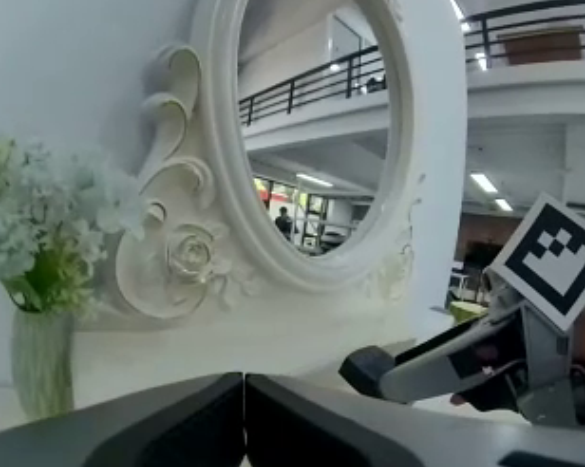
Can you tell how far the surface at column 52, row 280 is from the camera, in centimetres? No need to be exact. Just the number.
16
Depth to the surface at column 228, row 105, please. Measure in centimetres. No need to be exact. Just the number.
31
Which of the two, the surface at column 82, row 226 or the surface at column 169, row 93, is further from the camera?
surface at column 169, row 93
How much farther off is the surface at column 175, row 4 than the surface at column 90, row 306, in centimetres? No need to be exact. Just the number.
12
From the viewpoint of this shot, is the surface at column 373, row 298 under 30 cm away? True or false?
False.
